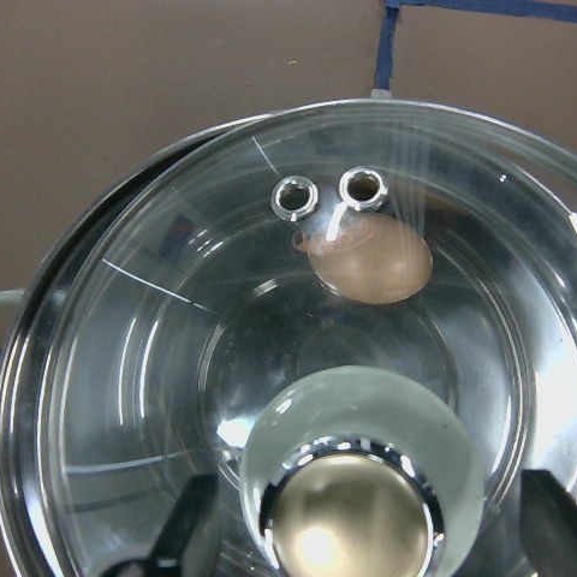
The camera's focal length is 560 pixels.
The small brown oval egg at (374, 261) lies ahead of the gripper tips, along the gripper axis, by 9.8 cm.
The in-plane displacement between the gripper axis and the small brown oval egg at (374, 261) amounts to 1.0 cm to the right and 6.2 cm up.
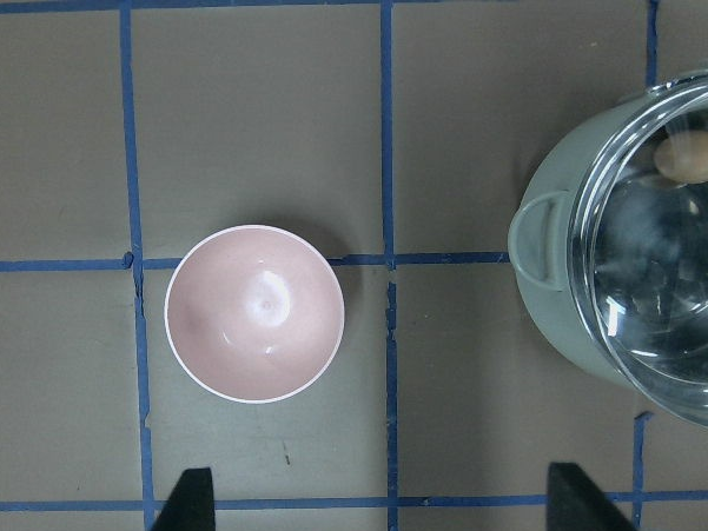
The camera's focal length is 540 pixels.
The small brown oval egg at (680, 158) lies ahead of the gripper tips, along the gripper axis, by 29.0 cm.
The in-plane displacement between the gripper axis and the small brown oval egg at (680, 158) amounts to 26.6 cm to the right and 12.9 cm up.
